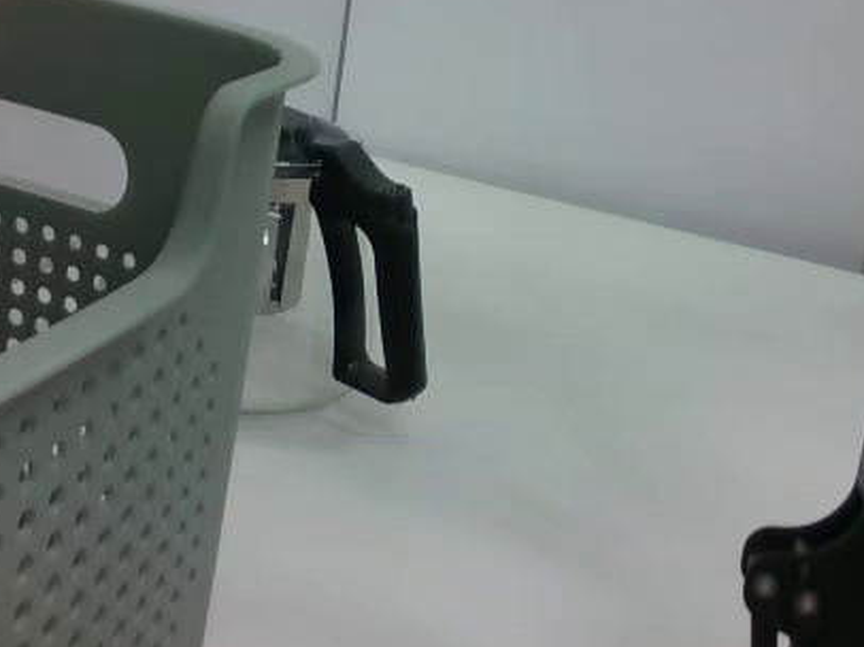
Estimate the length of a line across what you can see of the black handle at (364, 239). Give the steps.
True size ≈ 11.1 cm
Edges: (346, 135), (394, 401)
Size in the image = √((394 − 346)² + (401 − 135)²) = 270 px
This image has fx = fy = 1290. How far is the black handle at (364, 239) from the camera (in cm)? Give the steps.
Distance = focal length × true size / size in the image = 1290 × 11.1 / 270 = 53.0 cm
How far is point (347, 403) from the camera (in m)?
0.58
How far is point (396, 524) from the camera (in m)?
0.49
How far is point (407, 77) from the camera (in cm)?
93.4
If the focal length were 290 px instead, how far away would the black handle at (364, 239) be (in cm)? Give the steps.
Distance = focal length × true size / size in the image = 290 × 11.1 / 270 = 11.9 cm
